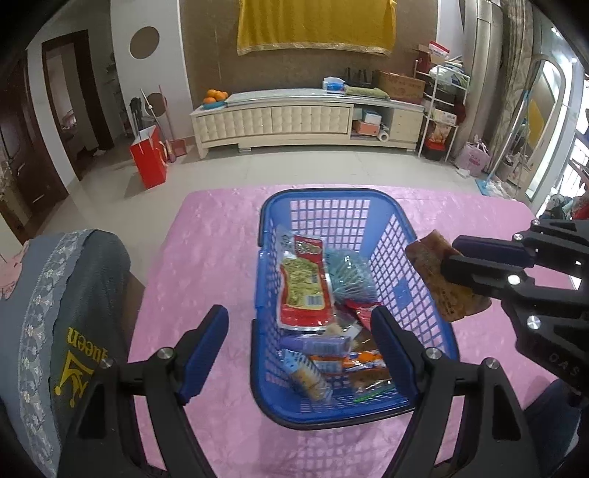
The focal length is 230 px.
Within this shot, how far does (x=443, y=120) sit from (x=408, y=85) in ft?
1.210

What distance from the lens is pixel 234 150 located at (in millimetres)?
1551

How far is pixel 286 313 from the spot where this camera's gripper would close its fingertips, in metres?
0.125

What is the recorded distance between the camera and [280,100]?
1.246 m

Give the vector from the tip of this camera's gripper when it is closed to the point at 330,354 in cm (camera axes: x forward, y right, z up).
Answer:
(7.7, 3.3, -7.4)

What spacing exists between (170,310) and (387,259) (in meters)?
0.337

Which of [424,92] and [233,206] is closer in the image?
[233,206]

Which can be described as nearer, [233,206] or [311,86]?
[233,206]

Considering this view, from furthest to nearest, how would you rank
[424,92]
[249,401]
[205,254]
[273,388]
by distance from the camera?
[424,92] > [205,254] > [249,401] > [273,388]

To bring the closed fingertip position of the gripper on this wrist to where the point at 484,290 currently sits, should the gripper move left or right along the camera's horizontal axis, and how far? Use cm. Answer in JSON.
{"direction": "right", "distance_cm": 9.9}

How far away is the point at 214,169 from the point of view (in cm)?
139.6

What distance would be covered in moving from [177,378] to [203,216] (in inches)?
16.90

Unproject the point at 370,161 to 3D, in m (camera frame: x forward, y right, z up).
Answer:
(1.441, 0.501, 0.597)

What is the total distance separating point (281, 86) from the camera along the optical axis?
1444 millimetres

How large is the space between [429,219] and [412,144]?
1451mm

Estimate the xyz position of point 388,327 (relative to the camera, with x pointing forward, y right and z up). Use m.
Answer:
(0.090, 0.040, -0.036)

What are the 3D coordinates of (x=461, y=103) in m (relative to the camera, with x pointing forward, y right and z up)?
(1.113, 1.248, 1.095)

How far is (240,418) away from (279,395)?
12.0cm

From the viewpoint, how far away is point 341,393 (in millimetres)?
196

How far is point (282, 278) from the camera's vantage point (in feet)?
0.865

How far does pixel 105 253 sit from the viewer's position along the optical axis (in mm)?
443

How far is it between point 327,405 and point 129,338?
0.591 m

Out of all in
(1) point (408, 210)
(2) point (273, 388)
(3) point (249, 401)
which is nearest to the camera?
(2) point (273, 388)

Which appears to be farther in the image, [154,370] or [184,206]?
[184,206]

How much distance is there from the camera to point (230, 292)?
33.1 centimetres

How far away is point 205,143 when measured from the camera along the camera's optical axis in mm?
1437

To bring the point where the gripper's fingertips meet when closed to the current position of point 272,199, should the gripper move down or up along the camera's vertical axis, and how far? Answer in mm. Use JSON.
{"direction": "up", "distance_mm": 94}
